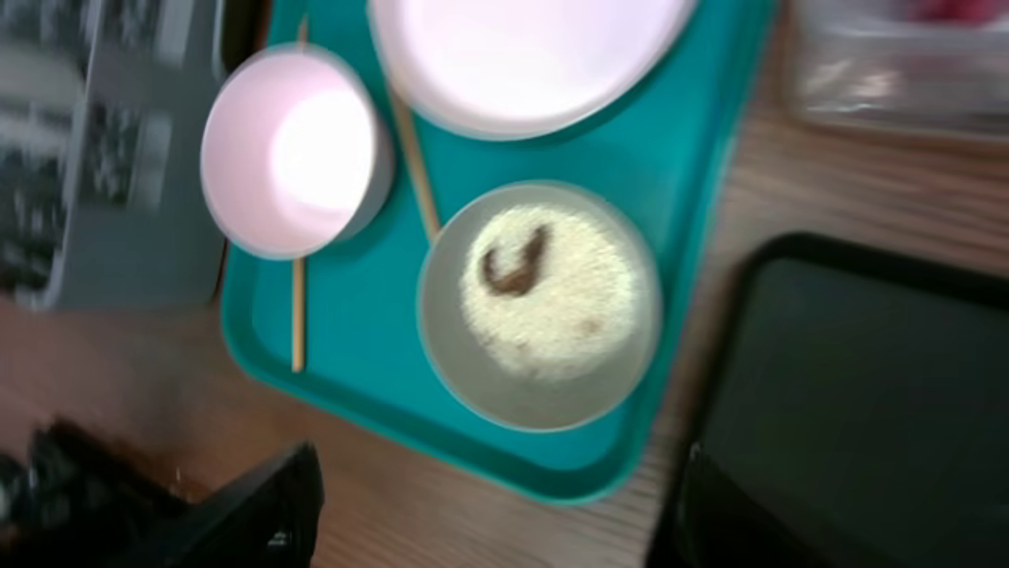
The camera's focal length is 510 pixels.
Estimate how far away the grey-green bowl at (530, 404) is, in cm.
25.0
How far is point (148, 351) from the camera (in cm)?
42.1
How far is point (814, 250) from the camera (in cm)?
24.2
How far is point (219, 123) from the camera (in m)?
0.31
